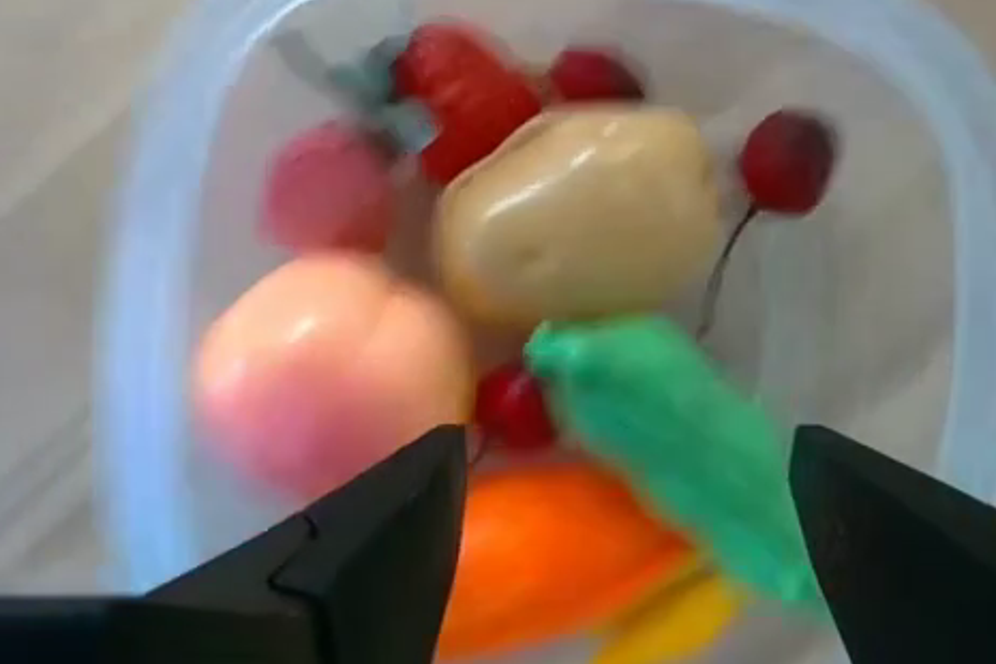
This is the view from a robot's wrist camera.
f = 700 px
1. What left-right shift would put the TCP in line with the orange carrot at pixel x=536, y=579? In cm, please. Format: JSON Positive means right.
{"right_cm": -1.9}
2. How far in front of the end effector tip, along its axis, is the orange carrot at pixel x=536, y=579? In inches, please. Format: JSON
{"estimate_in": 0.7}
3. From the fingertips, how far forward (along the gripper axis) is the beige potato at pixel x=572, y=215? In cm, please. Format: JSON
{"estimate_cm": 3.6}
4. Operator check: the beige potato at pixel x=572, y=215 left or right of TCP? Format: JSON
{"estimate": "left"}
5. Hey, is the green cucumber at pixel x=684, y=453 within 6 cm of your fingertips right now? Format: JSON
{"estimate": true}
